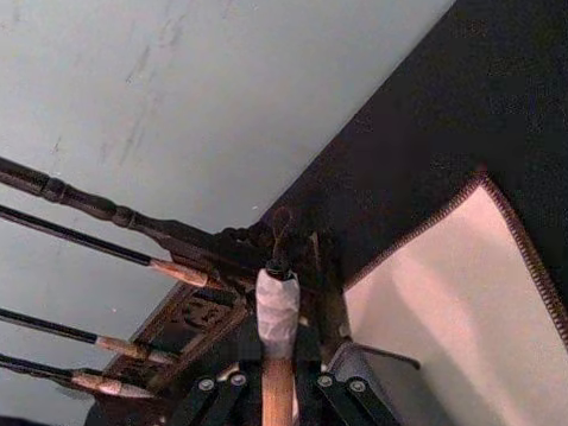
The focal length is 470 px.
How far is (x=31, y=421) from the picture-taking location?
967 mm

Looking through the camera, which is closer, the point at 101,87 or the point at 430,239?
the point at 430,239

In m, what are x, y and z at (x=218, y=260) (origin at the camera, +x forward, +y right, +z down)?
(0.288, -0.041, 0.029)

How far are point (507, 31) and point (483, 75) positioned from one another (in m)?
0.028

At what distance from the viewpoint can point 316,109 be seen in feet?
1.350

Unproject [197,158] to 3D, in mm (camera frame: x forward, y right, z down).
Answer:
(448, -84, -53)

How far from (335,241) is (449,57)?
0.506ft

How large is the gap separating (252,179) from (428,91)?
0.664 feet

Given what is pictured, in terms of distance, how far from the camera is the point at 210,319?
1.167ft

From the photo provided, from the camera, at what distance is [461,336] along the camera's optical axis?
241 mm

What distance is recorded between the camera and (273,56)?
371mm

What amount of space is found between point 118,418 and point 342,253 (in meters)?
0.275

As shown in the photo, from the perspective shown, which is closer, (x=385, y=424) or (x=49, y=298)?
(x=385, y=424)

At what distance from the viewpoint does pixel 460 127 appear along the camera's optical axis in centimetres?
29.3

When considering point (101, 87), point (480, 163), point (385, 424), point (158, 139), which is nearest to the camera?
point (385, 424)

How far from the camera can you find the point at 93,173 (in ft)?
1.499

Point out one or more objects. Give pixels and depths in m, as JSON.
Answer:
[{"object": "grey cap", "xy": [279, 309], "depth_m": 0.142}]

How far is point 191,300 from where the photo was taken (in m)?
0.333
